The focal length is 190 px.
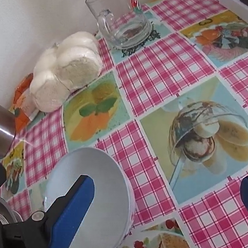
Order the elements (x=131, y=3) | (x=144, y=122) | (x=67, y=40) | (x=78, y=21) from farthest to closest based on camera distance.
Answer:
(x=78, y=21) > (x=67, y=40) > (x=131, y=3) > (x=144, y=122)

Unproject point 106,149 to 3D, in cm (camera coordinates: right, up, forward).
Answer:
(-2.4, -3.4, 24.2)

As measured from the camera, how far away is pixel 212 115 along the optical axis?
0.188 m

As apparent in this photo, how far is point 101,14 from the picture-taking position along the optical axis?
9.41 inches

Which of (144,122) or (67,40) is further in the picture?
(67,40)

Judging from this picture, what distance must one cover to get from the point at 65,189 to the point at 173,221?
126 millimetres

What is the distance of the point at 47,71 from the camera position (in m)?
0.289

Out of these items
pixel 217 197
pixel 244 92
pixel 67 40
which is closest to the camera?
pixel 217 197

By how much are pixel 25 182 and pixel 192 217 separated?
0.301 meters

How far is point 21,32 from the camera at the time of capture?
0.391m

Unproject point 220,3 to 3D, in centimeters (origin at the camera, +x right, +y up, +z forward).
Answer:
(17.0, 23.6, 26.4)

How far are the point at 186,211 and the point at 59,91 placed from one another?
0.271 metres

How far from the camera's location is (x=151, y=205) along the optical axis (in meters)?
0.181

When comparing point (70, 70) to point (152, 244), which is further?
point (70, 70)

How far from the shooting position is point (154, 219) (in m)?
0.173

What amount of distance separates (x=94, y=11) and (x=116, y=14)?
1.56 inches

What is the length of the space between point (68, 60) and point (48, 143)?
0.143 metres

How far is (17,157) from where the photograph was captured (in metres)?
0.358

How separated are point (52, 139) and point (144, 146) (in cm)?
17.7

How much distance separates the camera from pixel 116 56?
0.328 m

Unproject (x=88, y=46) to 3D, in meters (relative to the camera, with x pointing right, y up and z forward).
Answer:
(-0.065, 0.129, 0.293)

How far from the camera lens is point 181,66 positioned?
0.236 m

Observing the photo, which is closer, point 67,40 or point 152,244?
point 152,244
